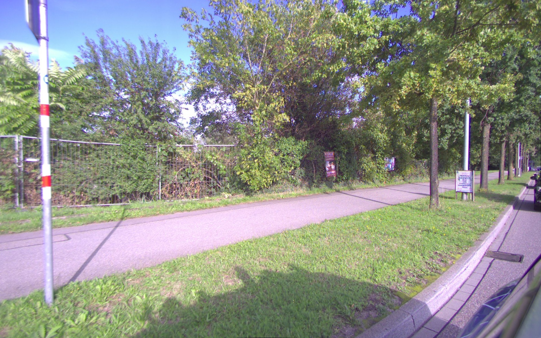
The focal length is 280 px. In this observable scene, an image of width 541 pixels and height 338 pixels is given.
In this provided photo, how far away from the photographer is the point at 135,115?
8256 millimetres

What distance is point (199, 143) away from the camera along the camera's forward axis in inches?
379

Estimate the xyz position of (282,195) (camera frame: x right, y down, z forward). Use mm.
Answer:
(567, 1054, 10296)

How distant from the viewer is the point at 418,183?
1948cm

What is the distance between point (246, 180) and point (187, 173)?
210cm

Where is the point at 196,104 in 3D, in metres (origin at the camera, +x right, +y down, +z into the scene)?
(-2.96, -2.49, 11.78)

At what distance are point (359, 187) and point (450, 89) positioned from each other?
27.2 feet

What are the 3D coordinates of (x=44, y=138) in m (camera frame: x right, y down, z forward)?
(-6.64, -0.79, 8.35)

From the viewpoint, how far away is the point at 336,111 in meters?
12.5

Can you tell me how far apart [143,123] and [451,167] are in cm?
3154

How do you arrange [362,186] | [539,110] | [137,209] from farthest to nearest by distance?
[539,110]
[362,186]
[137,209]

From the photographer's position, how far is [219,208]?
7832 millimetres

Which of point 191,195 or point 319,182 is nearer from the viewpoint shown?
point 191,195

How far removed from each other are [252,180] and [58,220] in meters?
5.25

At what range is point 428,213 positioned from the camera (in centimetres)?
771

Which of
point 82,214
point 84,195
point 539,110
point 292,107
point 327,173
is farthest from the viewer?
point 539,110

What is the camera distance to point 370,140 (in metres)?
16.7

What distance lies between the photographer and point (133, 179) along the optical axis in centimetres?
875

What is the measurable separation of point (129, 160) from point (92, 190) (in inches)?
51.1

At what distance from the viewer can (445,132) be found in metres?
14.5

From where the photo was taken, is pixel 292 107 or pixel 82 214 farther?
pixel 292 107

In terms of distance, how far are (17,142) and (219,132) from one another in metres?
7.85

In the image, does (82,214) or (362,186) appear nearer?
(82,214)
